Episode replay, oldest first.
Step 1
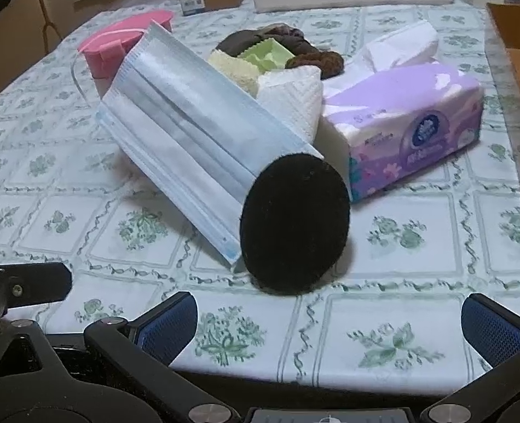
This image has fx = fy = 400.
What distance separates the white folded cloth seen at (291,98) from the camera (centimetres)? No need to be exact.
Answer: Approx. 26cm.
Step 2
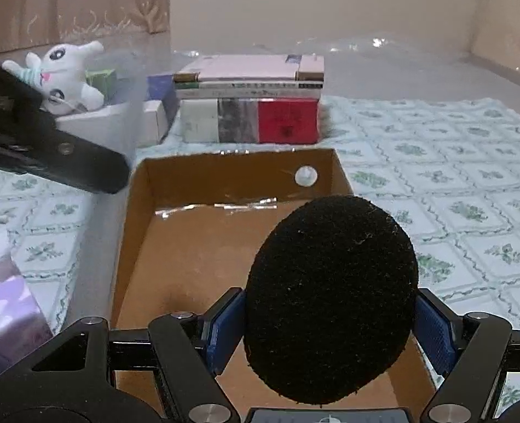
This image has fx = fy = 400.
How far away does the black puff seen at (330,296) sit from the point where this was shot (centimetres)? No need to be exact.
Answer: Approx. 12cm.
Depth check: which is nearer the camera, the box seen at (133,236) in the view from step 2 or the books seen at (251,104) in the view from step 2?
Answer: The box.
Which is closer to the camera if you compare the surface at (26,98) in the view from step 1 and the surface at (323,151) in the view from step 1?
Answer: The surface at (323,151) in the view from step 1.
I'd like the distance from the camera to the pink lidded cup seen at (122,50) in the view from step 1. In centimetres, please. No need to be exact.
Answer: Approx. 29cm.
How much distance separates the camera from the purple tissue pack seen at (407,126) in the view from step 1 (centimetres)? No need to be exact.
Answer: Approx. 26cm.
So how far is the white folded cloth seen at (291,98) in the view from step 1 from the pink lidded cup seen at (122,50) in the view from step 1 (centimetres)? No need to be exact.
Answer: Approx. 15cm.
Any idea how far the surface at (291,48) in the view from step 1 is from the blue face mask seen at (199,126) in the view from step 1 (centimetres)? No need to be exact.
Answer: Approx. 14cm.
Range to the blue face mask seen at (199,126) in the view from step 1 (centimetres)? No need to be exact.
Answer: Approx. 28cm.
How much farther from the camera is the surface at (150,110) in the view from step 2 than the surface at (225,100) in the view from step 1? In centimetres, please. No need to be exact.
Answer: 34cm.
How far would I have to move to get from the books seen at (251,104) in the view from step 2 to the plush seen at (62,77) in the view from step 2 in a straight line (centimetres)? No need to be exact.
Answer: Approx. 32cm.
